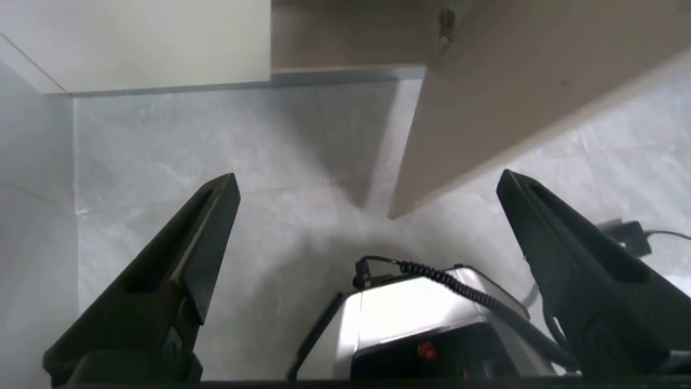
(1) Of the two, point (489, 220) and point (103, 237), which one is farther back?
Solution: point (489, 220)
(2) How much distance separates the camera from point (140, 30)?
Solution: 53.6 cm
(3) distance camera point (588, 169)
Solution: 100.3 cm
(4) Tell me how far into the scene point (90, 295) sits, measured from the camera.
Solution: 69.3 cm
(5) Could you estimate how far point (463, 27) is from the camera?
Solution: 64.7 cm
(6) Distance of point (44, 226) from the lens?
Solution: 61.6 cm
